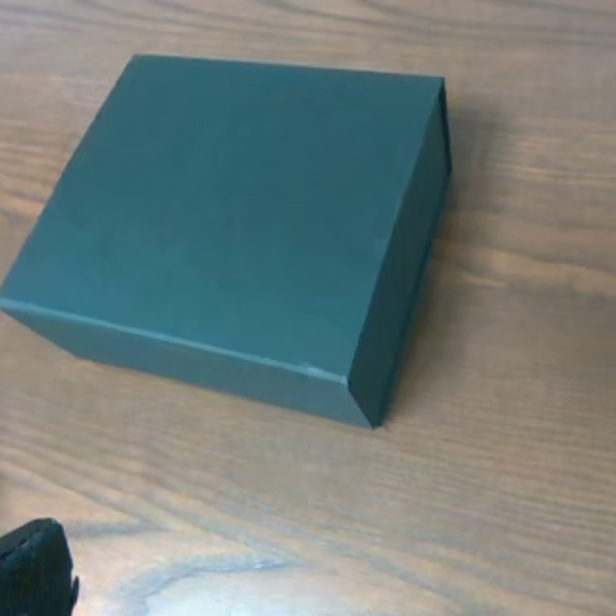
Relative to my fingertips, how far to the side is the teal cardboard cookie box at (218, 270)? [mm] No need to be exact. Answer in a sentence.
With respect to the gripper tips, the lateral displacement of the teal cardboard cookie box is 73 millimeters left.

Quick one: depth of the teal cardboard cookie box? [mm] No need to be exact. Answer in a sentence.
From where the picture was taken, the teal cardboard cookie box is about 306 millimeters away.

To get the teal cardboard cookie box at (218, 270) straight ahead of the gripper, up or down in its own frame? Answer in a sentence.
For pointing at the teal cardboard cookie box at (218, 270), the required vertical shift in the tool frame is down.

